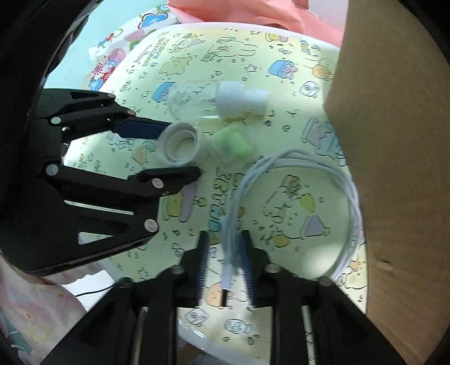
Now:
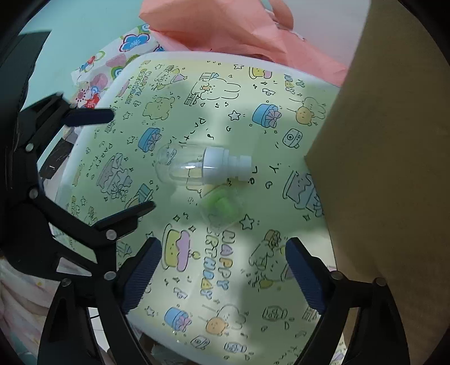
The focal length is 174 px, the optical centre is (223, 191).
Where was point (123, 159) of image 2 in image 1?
moved
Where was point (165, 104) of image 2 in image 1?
[182, 62]
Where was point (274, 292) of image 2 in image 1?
[292, 253]
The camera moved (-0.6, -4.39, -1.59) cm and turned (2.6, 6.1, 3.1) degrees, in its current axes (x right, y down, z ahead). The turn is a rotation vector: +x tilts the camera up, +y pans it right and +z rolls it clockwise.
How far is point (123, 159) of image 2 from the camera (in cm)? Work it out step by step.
Same point in image 1: it moved, so can't triangulate
Estimated depth ≈ 18.1 cm
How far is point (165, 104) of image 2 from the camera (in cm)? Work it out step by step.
Same point in image 1: (182, 62)
Lens distortion: too large to triangulate
Estimated depth ≈ 18.8 cm
